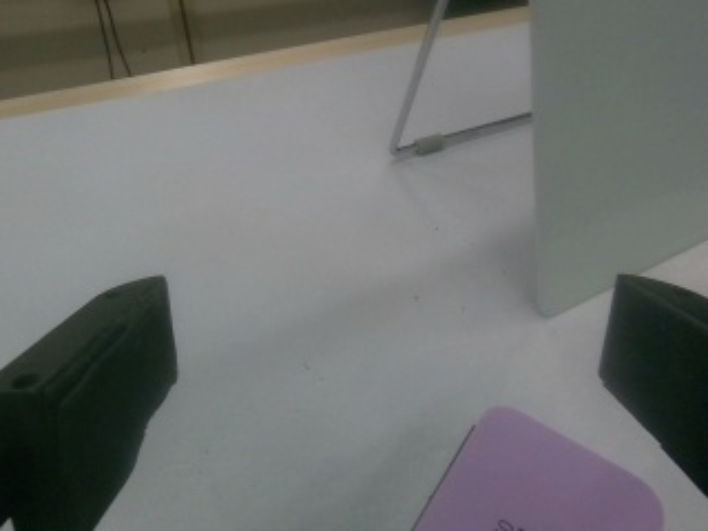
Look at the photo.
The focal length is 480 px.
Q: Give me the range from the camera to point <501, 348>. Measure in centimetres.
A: roughly 19.9 centimetres
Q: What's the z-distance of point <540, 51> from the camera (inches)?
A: roughly 6.5 inches
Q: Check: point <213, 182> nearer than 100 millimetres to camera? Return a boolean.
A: false
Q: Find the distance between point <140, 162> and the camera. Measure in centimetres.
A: roughly 30.3 centimetres
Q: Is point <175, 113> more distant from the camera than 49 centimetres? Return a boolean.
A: false
